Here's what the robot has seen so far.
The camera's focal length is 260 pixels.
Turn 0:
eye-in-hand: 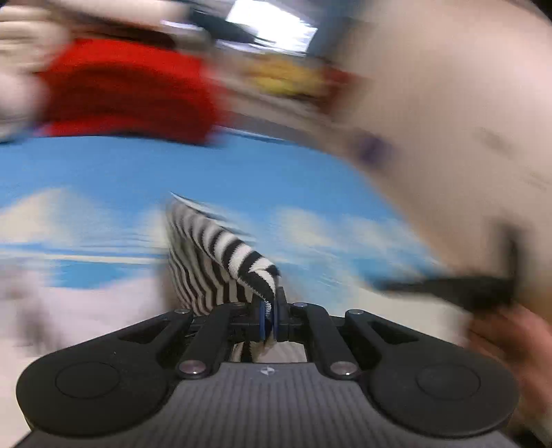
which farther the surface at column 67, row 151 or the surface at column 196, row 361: the surface at column 67, row 151
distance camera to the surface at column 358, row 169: 1322 mm
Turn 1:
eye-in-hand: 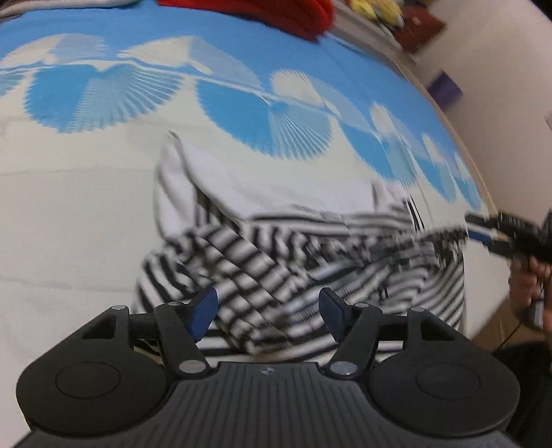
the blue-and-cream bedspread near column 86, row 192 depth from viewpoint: 221 mm
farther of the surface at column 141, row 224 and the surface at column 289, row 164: the surface at column 289, row 164
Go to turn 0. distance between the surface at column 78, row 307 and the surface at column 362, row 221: 800 mm
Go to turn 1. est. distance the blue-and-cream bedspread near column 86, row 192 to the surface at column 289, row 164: 281 mm
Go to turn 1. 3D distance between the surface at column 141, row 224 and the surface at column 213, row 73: 322 mm
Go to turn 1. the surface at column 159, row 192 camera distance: 262 mm
